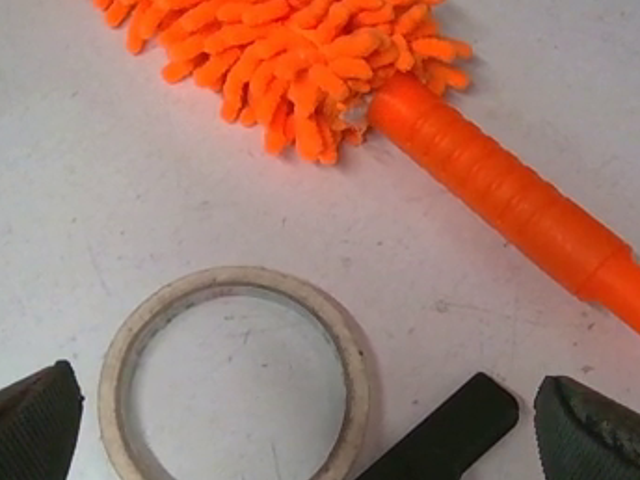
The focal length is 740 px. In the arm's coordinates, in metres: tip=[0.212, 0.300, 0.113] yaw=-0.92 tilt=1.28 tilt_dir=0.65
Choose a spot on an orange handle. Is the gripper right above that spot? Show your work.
Orange handle: at (566, 242)
Spot straight below the gripper: (316, 472)
Gap right in the image ≈ 0.082 m
Gap up in the image ≈ 0.071 m
Image right, in the arm's axes = (cos(yaw), sin(yaw)) = (cos(-0.92), sin(-0.92)) = (0.606, -0.796)
Image up, in the arm's axes = (-sin(yaw), cos(yaw)) = (0.796, 0.606)
Move = gap right * image right + gap up * image up = 0.082 * (0.606, -0.796) + 0.071 * (0.796, 0.606) = (0.106, -0.022) m
Target = tip + move = (0.212, 0.300) + (0.106, -0.022) = (0.318, 0.278) m
Distance to move = sqrt(0.106^2 + (-0.022)^2) = 0.108 m
Lined up (within 0.02 m)? 0.108 >= 0.02, so no
